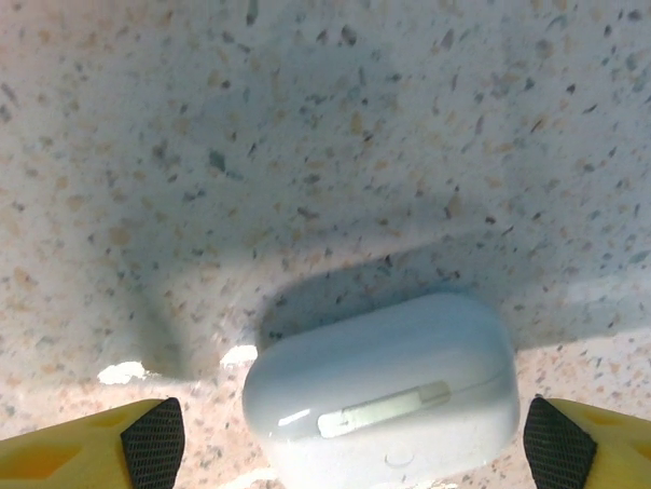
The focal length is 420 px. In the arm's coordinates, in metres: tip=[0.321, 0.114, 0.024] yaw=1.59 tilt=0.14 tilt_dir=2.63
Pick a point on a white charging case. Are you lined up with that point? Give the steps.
White charging case: at (383, 410)
Spot straight below the gripper: (352, 420)
Offset right in the picture ~ 0.006 m
Offset up in the picture ~ 0.006 m
Picture right, in the arm's axes = (cos(yaw), sin(yaw)) = (cos(1.59), sin(1.59)) = (-0.019, 1.000)
Picture up, in the arm's axes = (-sin(yaw), cos(yaw)) = (-1.000, -0.019)
Move = offset right * picture right + offset up * picture up = 0.006 * (-0.019, 1.000) + 0.006 * (-1.000, -0.019) = (-0.006, 0.006) m
New position = tip + move = (0.321, 0.114) + (-0.006, 0.006) = (0.315, 0.120) m
Length of the move = sqrt((-0.006)**2 + 0.006**2) = 0.008 m
Lined up (within 0.02 m)? 0.008 < 0.02, so yes
